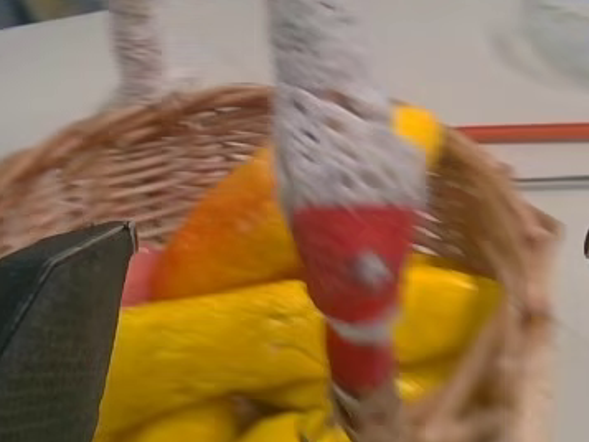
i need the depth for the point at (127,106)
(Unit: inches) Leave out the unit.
10.4
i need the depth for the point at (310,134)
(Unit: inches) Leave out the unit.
4.0
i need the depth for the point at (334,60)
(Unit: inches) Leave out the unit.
3.9
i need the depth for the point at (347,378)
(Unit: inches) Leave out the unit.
4.3
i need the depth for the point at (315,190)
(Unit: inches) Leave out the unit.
3.9
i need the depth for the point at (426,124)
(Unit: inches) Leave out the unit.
9.3
